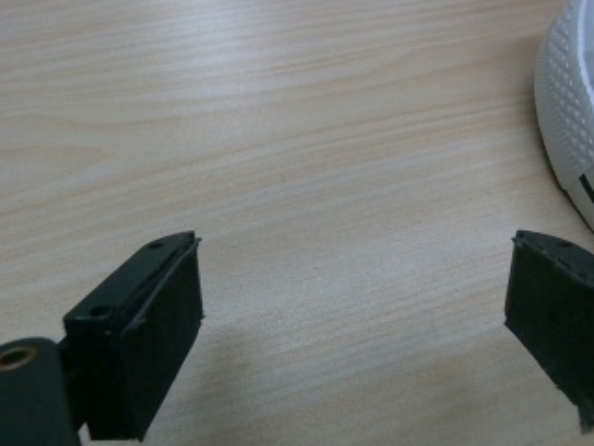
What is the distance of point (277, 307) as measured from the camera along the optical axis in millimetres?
119

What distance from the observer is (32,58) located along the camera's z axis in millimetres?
175

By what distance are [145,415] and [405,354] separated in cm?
7.1

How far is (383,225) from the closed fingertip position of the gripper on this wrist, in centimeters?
2.6

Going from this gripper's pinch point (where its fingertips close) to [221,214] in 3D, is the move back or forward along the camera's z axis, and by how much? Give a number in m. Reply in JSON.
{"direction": "forward", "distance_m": 0.024}

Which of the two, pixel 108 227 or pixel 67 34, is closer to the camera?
pixel 108 227

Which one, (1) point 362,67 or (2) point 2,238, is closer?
(2) point 2,238

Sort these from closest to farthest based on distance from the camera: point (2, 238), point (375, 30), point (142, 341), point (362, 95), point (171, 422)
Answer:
1. point (142, 341)
2. point (171, 422)
3. point (2, 238)
4. point (362, 95)
5. point (375, 30)

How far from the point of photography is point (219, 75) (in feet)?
0.565

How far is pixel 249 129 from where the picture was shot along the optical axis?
6.15 inches

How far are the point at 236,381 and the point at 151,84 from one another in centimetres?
12.4

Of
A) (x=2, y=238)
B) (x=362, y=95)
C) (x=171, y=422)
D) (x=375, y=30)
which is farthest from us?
(x=375, y=30)

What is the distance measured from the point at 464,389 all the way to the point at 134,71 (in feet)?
0.560

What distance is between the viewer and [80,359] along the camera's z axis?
6.3 cm

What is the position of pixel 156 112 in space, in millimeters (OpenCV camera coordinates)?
(-54, -43, 160)

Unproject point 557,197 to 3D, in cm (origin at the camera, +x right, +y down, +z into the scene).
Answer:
(9.6, -0.9, 14.2)

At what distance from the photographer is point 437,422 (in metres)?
0.103

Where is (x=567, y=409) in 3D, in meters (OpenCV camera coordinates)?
(0.073, 0.051, 0.104)

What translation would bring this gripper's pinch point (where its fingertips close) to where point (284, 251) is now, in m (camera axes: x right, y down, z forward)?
(-0.021, 0.003, 0.017)

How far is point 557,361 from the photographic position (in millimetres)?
72

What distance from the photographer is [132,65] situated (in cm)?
17.4

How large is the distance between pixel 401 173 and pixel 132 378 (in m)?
0.113

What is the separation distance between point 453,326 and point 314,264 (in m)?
0.045

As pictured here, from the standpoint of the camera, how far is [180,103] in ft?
0.534

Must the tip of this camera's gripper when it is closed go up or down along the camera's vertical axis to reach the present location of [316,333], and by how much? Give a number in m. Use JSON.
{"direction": "down", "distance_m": 0.025}

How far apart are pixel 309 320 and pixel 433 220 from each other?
0.056 meters

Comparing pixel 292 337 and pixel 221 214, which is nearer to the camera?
pixel 292 337
